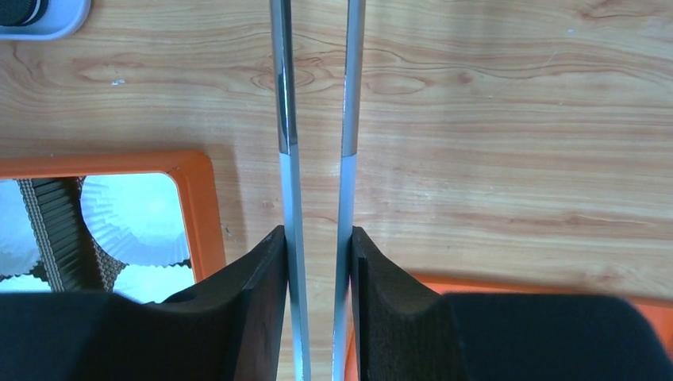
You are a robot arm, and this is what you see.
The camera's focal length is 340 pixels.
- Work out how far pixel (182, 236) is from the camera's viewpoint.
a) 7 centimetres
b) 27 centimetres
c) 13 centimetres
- b)
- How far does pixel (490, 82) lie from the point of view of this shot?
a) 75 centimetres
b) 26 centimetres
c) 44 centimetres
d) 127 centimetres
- b)
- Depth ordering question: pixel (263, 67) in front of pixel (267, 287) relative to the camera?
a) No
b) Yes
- a)
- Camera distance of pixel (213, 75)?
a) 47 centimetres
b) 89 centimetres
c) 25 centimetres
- c)
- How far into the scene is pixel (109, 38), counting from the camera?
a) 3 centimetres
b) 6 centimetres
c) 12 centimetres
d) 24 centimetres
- d)
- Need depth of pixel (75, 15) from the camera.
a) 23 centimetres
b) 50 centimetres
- a)
